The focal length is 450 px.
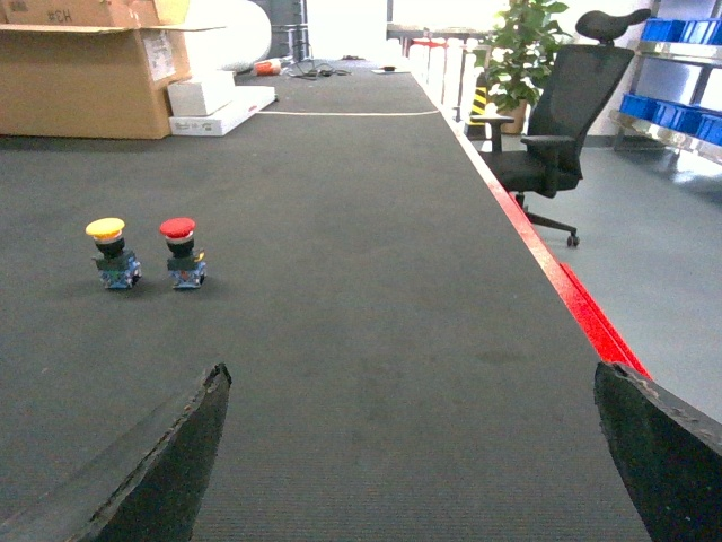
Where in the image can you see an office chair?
[552, 134]

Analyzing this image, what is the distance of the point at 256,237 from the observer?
662 millimetres

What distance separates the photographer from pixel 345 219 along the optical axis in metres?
0.729

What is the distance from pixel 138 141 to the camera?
1.110 m

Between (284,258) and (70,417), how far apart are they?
1.011 feet

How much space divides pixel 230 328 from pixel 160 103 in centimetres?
88.2

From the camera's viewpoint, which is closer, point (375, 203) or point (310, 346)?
point (310, 346)

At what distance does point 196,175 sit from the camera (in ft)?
2.966

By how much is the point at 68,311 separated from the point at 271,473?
1.063 feet

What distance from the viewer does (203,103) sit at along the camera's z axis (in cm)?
113.4

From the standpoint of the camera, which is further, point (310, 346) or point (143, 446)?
point (310, 346)

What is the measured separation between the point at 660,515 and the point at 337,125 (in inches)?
51.45

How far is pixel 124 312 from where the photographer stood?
49.2 cm

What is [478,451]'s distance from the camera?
346mm

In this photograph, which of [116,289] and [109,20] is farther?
[109,20]

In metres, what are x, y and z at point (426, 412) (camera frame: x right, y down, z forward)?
(0.049, 0.109, 0.377)

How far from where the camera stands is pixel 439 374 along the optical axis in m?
0.417

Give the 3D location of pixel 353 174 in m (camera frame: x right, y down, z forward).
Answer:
(-0.030, -0.218, 0.924)
